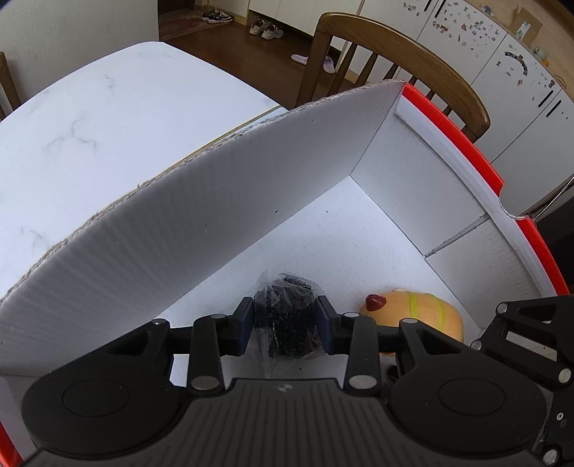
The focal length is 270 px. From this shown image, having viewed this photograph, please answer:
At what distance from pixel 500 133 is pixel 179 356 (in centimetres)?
176.7

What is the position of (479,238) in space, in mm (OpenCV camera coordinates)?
(142, 0, 157)

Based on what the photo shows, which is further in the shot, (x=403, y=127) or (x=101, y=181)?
(x=101, y=181)

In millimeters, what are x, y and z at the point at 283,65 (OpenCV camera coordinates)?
(-9, -1229, 1615)

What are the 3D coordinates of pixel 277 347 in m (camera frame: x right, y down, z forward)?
(-0.004, 0.059, 0.140)

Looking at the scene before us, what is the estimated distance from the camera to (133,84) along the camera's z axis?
0.797 feet

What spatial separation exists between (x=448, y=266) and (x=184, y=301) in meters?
0.207

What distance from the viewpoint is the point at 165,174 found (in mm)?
77

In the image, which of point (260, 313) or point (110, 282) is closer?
point (110, 282)

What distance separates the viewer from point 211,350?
78mm

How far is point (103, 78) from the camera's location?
9.51 inches

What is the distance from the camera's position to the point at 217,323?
4.12 inches

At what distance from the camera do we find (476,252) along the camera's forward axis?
0.165m

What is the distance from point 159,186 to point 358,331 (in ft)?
0.281

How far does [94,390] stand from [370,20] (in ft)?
2.268

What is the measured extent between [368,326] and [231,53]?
208.7 cm

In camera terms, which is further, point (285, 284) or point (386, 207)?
point (386, 207)

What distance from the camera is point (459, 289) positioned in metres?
0.198

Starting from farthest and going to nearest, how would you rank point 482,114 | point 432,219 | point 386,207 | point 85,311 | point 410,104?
point 482,114, point 386,207, point 432,219, point 410,104, point 85,311

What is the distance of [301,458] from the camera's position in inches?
1.37

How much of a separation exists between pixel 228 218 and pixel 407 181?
0.138 m

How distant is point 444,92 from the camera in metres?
0.449

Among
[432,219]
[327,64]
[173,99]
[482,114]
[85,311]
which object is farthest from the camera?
[327,64]
